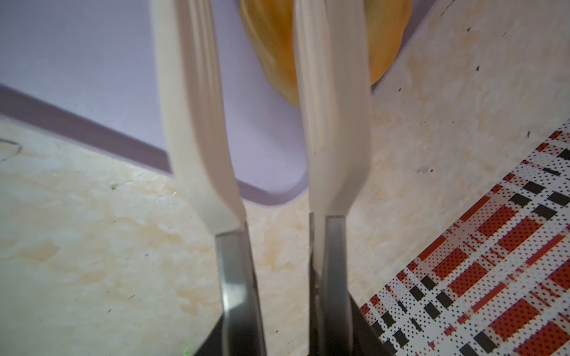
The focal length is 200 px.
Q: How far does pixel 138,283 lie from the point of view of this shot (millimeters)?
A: 176 millimeters
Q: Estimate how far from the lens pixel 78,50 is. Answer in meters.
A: 0.095 meters
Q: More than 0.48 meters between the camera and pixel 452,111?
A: no
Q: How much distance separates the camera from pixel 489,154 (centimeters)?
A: 29.6 centimeters
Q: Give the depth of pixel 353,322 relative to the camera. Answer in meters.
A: 0.066 meters
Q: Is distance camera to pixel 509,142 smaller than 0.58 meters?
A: yes
